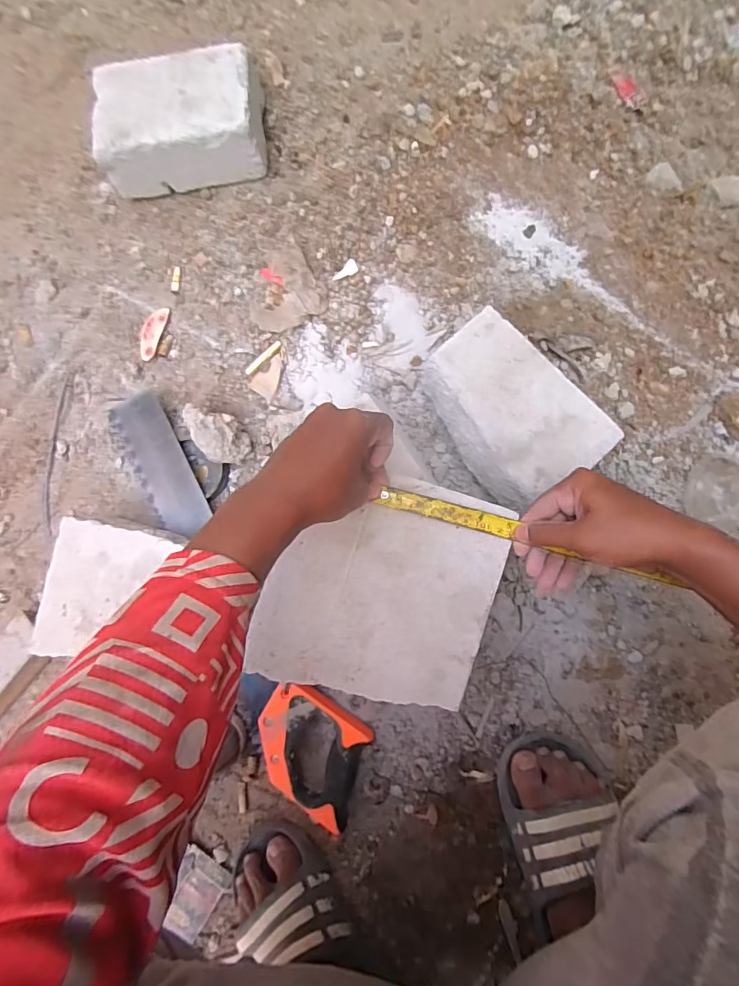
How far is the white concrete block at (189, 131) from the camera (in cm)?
63.1
